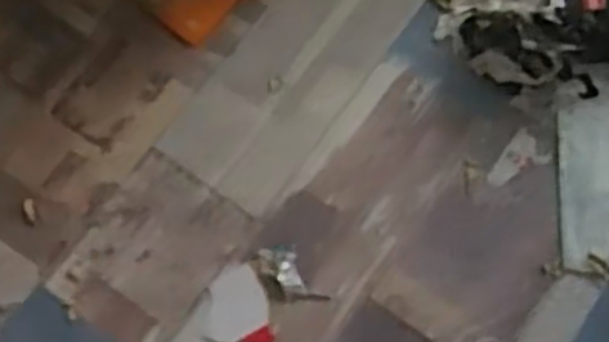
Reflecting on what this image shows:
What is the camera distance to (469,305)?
1.104 metres

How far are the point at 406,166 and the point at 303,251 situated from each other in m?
0.166

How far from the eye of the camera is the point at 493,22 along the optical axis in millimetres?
1155

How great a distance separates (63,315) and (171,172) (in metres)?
0.218

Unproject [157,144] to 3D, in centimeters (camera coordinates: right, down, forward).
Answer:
(-18.6, -3.3, 119.1)

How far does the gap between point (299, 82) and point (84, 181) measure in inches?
11.79

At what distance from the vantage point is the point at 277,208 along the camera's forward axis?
116.2 cm

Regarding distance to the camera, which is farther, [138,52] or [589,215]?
[138,52]

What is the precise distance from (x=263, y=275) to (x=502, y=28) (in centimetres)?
42.4

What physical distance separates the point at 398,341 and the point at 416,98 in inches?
12.05

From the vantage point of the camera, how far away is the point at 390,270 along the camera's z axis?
1123 mm

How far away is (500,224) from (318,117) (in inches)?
10.40

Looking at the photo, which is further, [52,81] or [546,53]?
[52,81]

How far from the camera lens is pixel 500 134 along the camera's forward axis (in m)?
1.148

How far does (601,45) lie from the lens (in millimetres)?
1103

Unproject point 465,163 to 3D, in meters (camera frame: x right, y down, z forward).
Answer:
(0.199, -0.009, 1.144)

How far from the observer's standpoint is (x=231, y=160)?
46.50 inches

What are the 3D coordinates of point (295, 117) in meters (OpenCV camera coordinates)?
(-0.011, -0.068, 1.187)

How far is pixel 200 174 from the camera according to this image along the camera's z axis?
117.9 cm

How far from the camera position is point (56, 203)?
3.865 ft
